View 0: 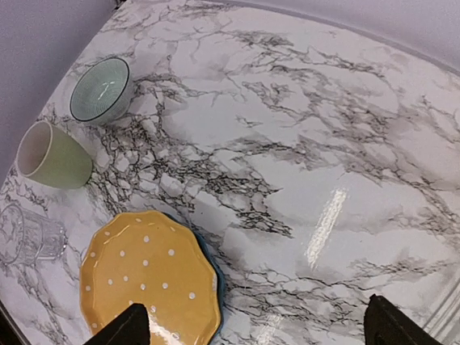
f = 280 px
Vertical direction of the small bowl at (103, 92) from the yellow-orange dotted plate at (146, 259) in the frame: up
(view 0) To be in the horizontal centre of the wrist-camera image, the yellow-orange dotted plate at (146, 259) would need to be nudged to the right.
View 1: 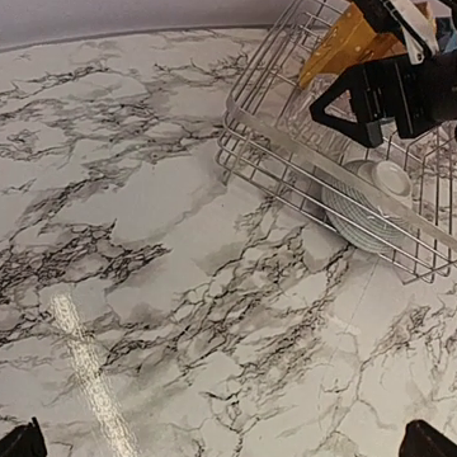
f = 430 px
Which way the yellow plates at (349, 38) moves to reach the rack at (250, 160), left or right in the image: left.
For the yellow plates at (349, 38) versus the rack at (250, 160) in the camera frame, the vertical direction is up.
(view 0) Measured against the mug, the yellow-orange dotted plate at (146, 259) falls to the right in the image.
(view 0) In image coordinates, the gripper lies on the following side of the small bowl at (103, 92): right.
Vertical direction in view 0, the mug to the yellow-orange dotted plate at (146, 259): down.
